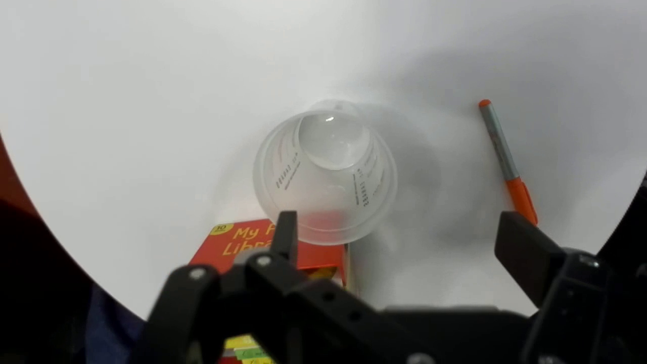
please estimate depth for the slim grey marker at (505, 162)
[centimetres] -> The slim grey marker at (505, 162) sits about 33.2 centimetres away.
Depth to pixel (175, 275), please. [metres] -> 0.107 metres.
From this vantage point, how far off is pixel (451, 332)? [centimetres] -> Its depth is about 8.8 centimetres.
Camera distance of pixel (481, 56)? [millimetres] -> Looks like 308 millimetres.
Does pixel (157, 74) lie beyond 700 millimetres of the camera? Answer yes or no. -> No.
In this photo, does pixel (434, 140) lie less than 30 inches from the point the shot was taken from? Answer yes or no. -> Yes.
